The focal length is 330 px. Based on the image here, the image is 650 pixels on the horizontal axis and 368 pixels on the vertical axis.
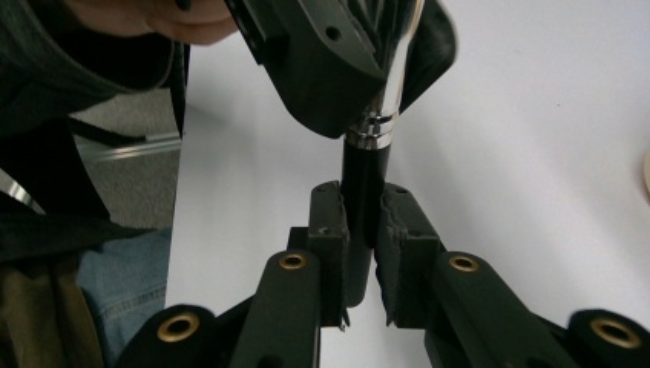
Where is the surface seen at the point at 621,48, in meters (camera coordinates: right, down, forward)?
(0.262, -0.120, 0.292)

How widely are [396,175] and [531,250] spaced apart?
90mm

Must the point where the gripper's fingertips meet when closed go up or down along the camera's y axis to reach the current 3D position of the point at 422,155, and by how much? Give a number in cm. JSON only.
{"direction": "up", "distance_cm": 2.7}

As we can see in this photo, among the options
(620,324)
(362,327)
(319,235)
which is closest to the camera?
(620,324)

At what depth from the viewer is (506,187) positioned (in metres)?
0.213

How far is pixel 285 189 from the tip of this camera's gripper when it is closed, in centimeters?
11.8

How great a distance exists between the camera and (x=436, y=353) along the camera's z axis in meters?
0.069

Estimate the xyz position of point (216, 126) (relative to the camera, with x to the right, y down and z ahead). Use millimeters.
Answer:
(-86, -46, 267)

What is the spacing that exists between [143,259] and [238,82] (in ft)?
0.589

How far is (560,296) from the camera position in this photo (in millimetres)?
171

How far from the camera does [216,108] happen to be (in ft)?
0.919

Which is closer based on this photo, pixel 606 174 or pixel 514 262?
pixel 514 262

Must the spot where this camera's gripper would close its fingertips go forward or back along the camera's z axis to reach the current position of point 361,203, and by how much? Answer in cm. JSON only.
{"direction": "back", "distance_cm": 2.2}

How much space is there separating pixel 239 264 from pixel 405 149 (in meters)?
0.137

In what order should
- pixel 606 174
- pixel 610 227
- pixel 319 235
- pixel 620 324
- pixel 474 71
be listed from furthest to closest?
pixel 474 71 → pixel 606 174 → pixel 610 227 → pixel 319 235 → pixel 620 324

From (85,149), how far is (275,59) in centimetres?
124.5

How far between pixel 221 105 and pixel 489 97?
220 millimetres

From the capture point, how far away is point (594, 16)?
326 mm

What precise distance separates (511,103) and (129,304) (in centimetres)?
34.6

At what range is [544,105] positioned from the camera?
0.257 m

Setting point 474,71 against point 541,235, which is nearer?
point 541,235

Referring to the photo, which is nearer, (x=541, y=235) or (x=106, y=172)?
(x=541, y=235)

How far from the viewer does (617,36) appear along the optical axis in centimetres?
30.4

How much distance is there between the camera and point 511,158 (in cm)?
22.7

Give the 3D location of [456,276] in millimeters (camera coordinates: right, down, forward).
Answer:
(25, 18, 64)

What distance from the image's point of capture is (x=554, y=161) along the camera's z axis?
0.732 ft

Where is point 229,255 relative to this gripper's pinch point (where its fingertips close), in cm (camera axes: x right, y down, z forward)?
(-6.6, 3.6, 8.6)
